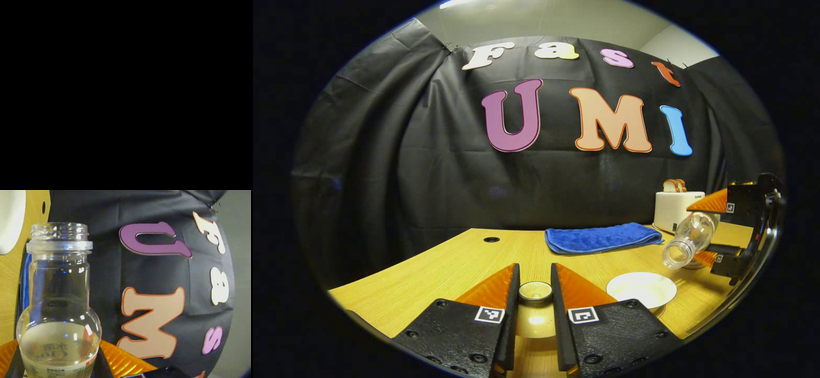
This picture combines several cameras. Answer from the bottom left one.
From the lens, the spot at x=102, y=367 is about 4.0 in away.
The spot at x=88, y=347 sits 3.8 in from the camera.
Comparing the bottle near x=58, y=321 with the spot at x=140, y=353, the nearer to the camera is the bottle near x=58, y=321.
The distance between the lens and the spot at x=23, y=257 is 12.6 in.
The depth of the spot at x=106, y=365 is 4.0 in.
